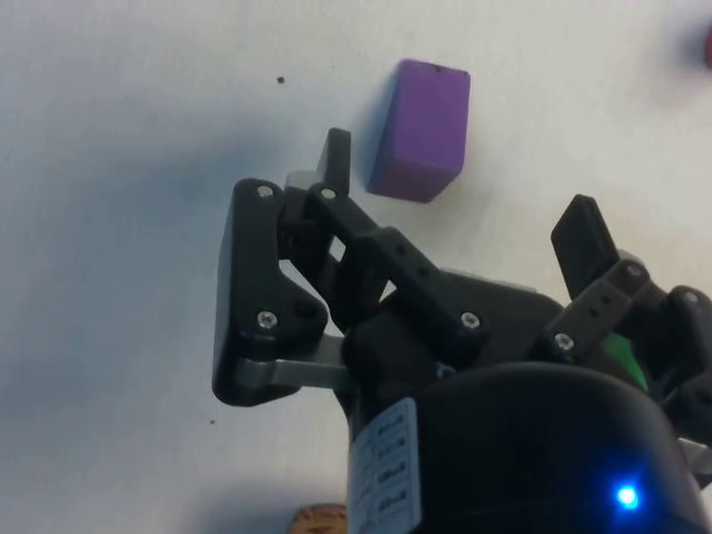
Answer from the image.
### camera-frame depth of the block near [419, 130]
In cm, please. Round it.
26 centimeters

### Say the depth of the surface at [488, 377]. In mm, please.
118 millimeters

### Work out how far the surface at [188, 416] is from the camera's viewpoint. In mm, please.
353 millimeters

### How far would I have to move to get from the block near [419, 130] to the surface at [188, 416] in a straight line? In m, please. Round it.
0.20 meters

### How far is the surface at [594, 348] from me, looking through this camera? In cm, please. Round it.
14 centimeters

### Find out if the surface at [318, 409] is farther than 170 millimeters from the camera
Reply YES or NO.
YES

